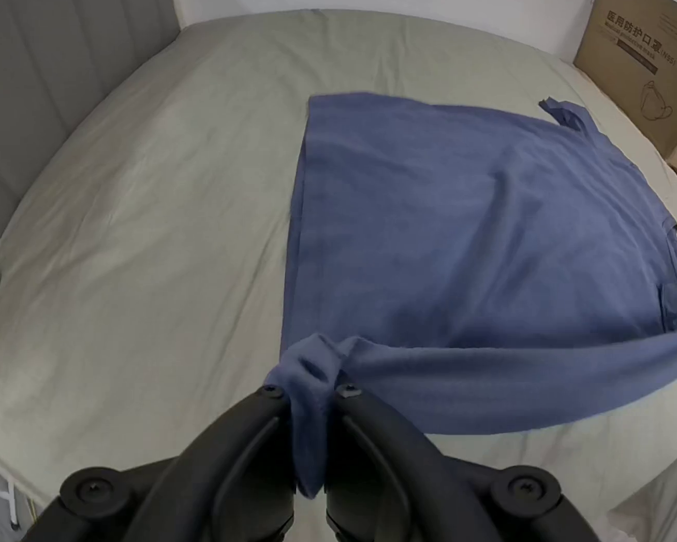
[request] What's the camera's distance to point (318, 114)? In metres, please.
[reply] 0.336 m
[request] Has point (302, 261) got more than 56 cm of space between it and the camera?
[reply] no
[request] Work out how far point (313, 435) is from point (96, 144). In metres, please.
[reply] 0.483 m
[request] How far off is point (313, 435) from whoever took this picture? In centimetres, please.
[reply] 9.1 cm
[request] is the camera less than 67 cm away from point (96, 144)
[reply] yes
